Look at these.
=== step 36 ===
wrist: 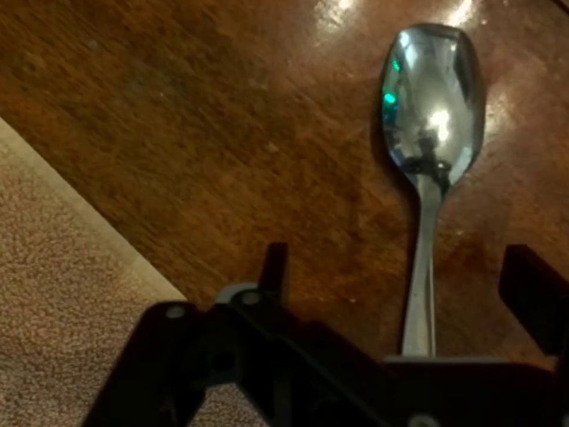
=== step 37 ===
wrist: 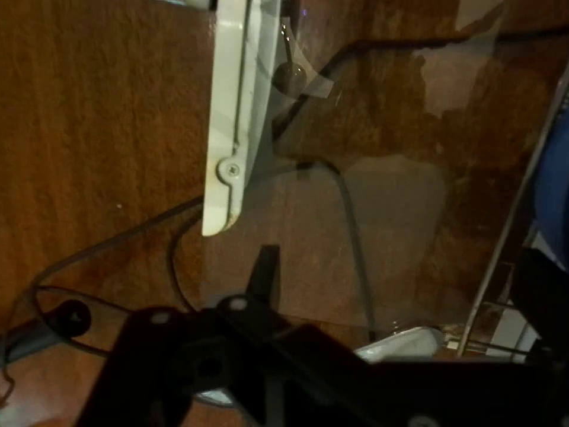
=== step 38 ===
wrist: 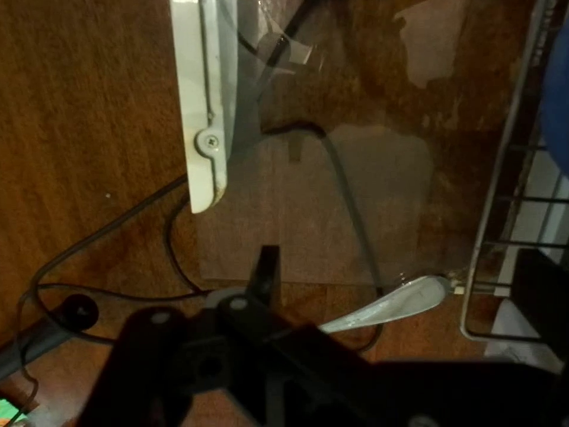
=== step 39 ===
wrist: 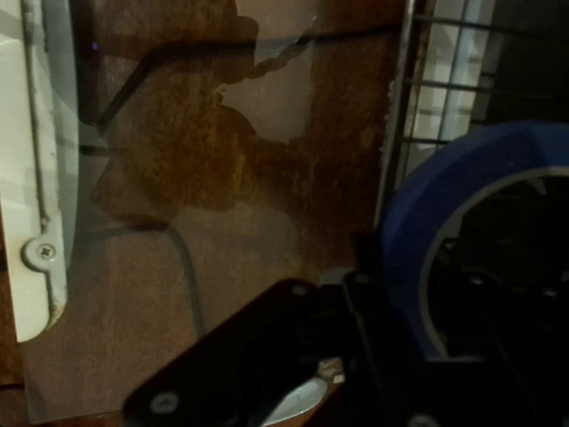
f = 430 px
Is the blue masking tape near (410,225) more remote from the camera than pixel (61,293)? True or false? false
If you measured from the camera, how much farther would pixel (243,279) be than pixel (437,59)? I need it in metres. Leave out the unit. 0.057
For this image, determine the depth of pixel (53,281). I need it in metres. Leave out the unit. 0.177
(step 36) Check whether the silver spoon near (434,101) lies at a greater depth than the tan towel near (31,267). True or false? false
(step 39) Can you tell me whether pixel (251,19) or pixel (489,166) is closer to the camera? pixel (489,166)
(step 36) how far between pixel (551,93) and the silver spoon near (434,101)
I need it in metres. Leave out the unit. 0.048
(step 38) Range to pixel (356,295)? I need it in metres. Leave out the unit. 0.281
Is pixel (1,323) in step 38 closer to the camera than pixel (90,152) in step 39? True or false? false
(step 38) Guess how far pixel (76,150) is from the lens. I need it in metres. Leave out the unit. 0.261
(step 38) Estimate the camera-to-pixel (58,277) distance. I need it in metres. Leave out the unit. 0.309
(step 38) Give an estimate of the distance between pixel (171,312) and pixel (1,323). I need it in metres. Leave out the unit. 0.295
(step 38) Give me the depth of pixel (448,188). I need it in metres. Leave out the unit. 0.238
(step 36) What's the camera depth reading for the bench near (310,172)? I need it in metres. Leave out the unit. 0.173
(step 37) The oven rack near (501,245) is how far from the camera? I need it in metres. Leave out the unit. 0.239
